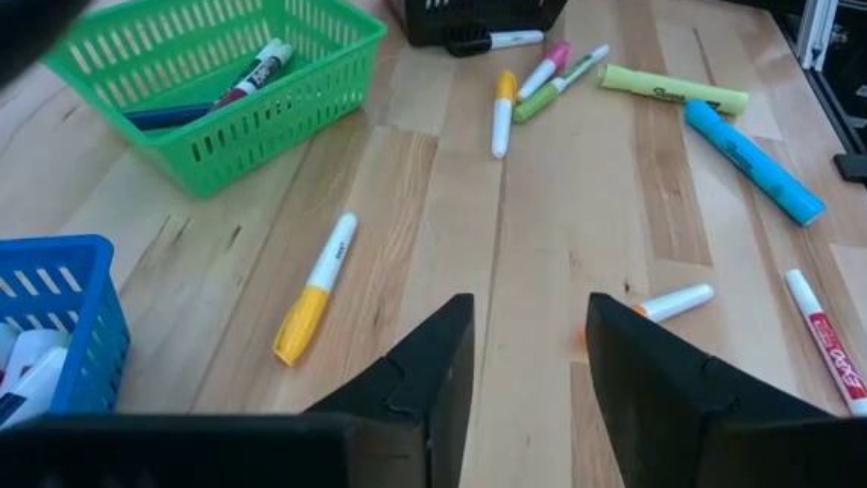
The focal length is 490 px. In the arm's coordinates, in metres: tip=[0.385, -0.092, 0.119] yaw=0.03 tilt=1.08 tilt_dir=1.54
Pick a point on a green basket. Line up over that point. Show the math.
Green basket: pixel (157, 53)
Where the gripper would land: (479, 482)
Error right in the image ≈ -0.205 m
Error up in the image ≈ 0.221 m
Image right, in the arm's axes = (cos(yaw), sin(yaw)) = (cos(0.03), sin(0.03)) = (1.000, 0.030)
Image up, in the arm's axes = (-sin(yaw), cos(yaw)) = (-0.030, 1.000)
Move = error right × image right + error up × image up = -0.205 × (1.000, 0.030) + 0.221 × (-0.030, 1.000) = (-0.212, 0.215) m
New position = tip + move = (0.385, -0.092) + (-0.212, 0.215) = (0.173, 0.123) m
Distance to move = √((-0.212)² + 0.215²) = 0.302 m
Lined up to begin with (within 0.02 m)? 0.302 ≥ 0.02, so no
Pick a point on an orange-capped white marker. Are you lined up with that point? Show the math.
Orange-capped white marker: pixel (507, 78)
Where the gripper would land: (479, 482)
Error right in the image ≈ 0.014 m
Error up in the image ≈ 0.267 m
Image right, in the arm's axes = (cos(yaw), sin(yaw)) = (cos(0.03), sin(0.03)) = (1.000, 0.030)
Image up, in the arm's axes = (-sin(yaw), cos(yaw)) = (-0.030, 1.000)
Move = error right × image right + error up × image up = 0.014 × (1.000, 0.030) + 0.267 × (-0.030, 1.000) = (0.006, 0.267) m
New position = tip + move = (0.385, -0.092) + (0.006, 0.267) = (0.391, 0.175) m
Distance to move = √(0.006² + 0.267²) = 0.267 m
Lined up (within 0.02 m)? 0.267 ≥ 0.02, so no
